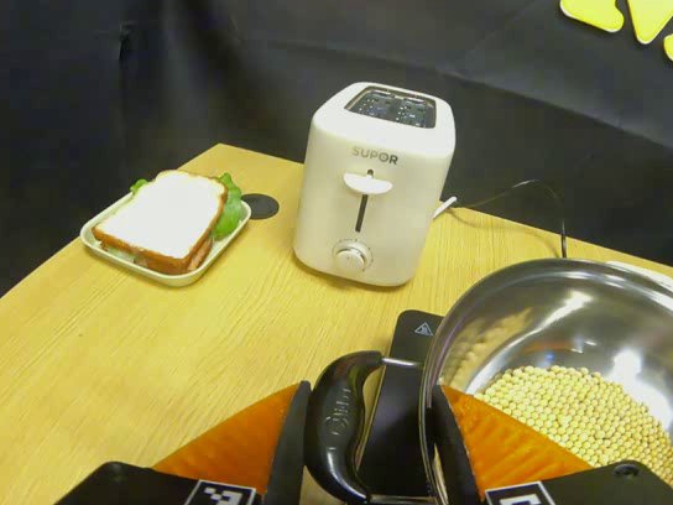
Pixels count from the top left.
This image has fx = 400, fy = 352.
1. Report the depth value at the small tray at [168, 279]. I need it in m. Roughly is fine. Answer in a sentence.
The distance from the camera to the small tray at [168, 279] is 0.31m.
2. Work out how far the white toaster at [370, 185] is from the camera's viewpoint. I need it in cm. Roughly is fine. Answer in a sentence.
From the lens, the white toaster at [370, 185] is about 29cm away.
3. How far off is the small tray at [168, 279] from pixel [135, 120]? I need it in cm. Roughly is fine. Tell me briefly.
From pixel [135, 120] to the small tray at [168, 279] it is 45cm.
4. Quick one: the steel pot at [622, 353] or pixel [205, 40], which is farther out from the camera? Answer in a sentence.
Given pixel [205, 40] and the steel pot at [622, 353], the farther one from the lens is pixel [205, 40].
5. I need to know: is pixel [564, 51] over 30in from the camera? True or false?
false
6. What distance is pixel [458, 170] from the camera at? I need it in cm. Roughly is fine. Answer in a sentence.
Relative to the camera, pixel [458, 170] sits at a depth of 59cm.
